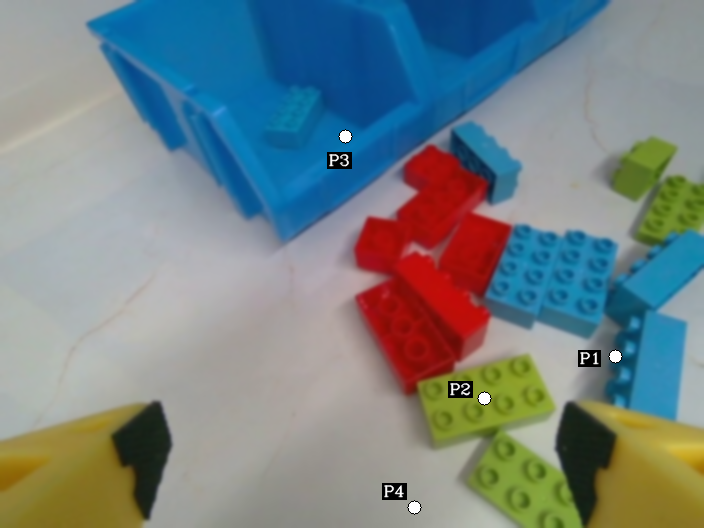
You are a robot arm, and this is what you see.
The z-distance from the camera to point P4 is 21.3 cm.
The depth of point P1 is 23.2 cm.
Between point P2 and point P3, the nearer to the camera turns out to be point P2.
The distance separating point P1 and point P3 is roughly 27.3 cm.
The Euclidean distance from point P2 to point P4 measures 6.4 cm.
